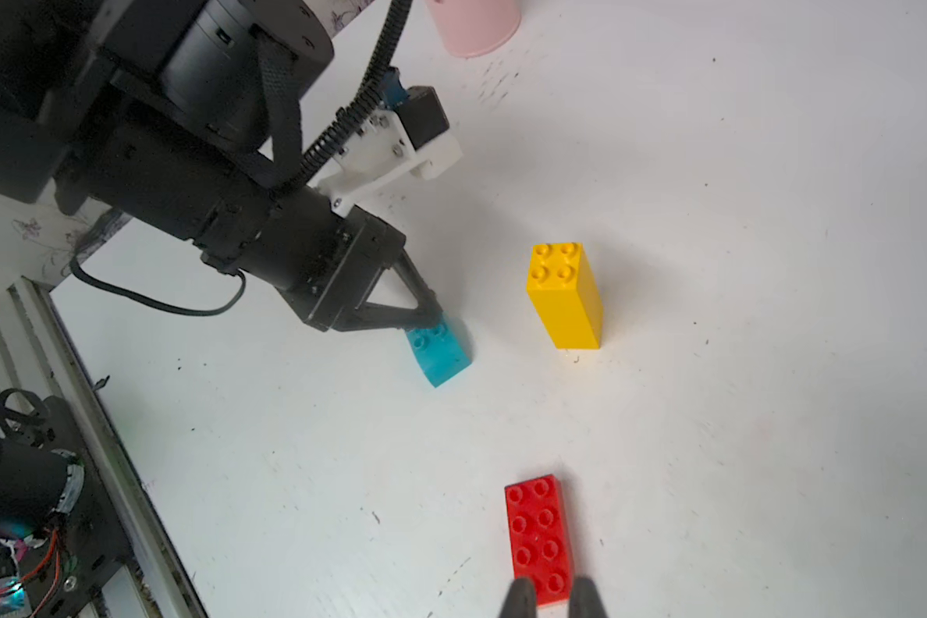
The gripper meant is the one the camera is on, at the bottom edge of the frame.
1. How far forward must the end effector still travel before its fingertips draw level with the long red plastic brick at (533,500)? Round it.
Roughly 0.17 m.
